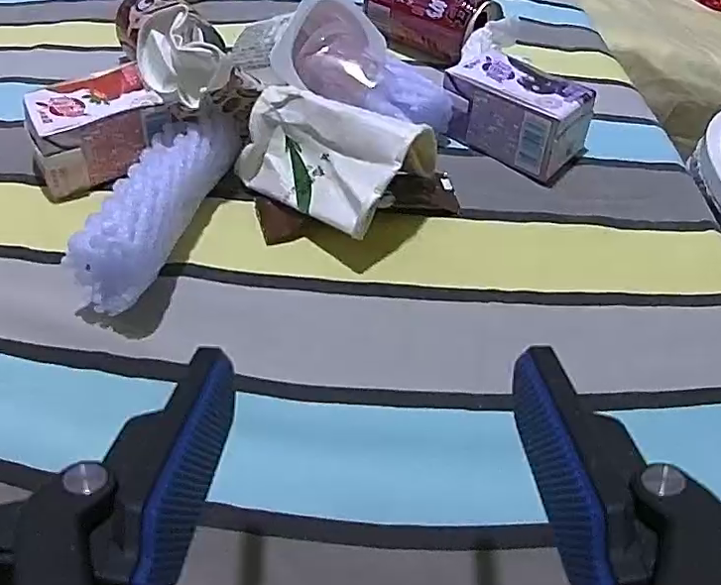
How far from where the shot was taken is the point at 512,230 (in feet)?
0.89

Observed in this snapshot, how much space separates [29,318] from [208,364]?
14.2 cm

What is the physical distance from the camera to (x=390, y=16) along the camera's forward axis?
37.7 cm

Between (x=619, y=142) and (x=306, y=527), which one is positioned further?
(x=619, y=142)

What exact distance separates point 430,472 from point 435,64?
286 mm

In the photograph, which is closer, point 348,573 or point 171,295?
point 348,573

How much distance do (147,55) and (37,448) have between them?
0.16 metres

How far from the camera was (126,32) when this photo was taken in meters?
0.32

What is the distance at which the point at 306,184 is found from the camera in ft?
0.83

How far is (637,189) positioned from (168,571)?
297 millimetres

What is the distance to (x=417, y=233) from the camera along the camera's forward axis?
26.6cm

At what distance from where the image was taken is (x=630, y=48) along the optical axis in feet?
2.06

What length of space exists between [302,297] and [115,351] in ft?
0.24

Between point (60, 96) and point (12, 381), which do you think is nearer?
point (12, 381)

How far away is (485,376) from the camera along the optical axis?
21.5 cm

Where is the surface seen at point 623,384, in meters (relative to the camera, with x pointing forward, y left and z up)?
(0.213, -0.097, -0.037)

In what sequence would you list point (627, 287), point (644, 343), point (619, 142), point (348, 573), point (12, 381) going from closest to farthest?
point (348, 573) → point (12, 381) → point (644, 343) → point (627, 287) → point (619, 142)

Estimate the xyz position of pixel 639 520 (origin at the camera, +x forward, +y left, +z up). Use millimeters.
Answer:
(75, -38, -33)

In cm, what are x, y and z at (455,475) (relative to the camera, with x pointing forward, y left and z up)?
(18.7, -2.9, -5.8)

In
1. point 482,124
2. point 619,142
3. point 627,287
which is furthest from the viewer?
point 619,142

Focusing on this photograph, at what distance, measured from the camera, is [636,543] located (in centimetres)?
7.2

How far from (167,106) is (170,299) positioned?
10.2 cm

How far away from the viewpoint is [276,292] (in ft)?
0.78
